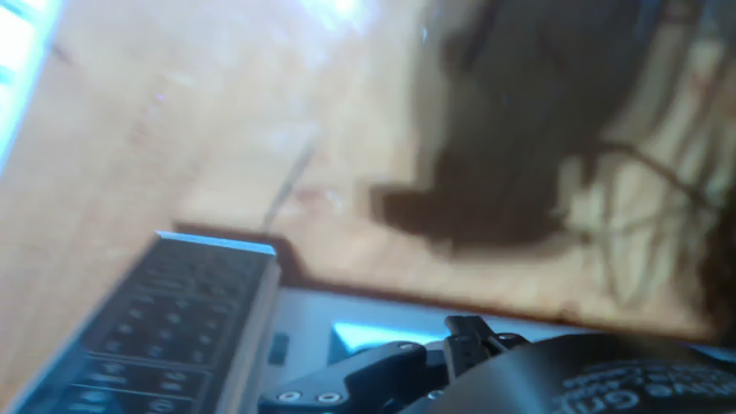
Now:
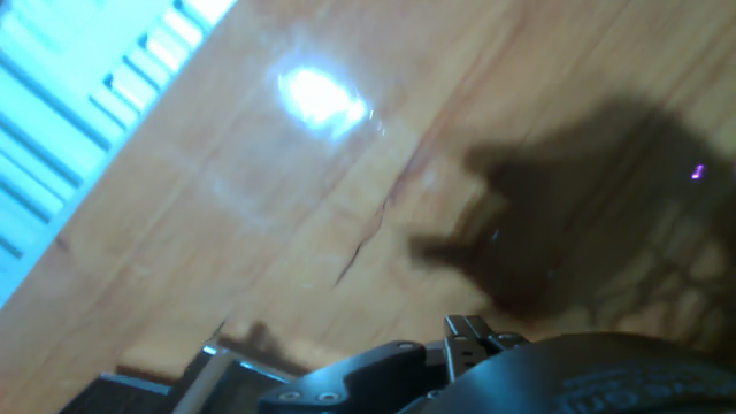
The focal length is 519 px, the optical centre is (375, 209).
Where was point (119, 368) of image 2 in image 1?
[177, 225]
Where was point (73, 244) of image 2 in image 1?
[75, 53]
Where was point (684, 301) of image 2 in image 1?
out of view
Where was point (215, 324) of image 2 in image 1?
[300, 152]
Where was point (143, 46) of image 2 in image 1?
out of view
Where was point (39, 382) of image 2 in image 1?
[74, 256]
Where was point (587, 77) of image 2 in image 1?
out of view
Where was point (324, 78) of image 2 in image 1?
out of view
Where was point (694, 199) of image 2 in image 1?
out of view
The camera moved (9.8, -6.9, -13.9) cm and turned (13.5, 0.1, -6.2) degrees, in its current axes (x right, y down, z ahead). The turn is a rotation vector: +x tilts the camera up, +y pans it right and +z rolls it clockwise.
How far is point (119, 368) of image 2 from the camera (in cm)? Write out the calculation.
In image 1: (177, 225)
Lens distortion: small
Without the rotation = (177, 225) rotated by (-13.5, -0.1, 6.2) degrees = (162, 328)
Parallax in x = 162 - 119 = 43 px
Pixels from centre = 162 - 375 = -213 px
Depth = (focal length * move right - pixels from centre * move ahead) / parallax = (519 * 9.8 - (-213) * (-13.9)) / 43 = (5086.2 - 2960.7) / 43 = 2125.5 / 43 = 49.4 cm
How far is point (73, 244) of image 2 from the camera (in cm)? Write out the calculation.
In image 1: (75, 53)
Lens distortion: small
Without the rotation = (75, 53) rotated by (-13.5, -0.1, 6.2) degrees = (99, 150)
Parallax in y = 150 - 244 = -94 px
Pixels from centre = 150 - 209 = -59 px
Depth = (focal length * move down - pixels from centre * move ahead) / parallax = (519 * (-6.9) - (-59) * (-13.9)) / (-94) = (-3581.1 - 820.1) / (-94) = -4401.2 / (-94) = 46.8 cm
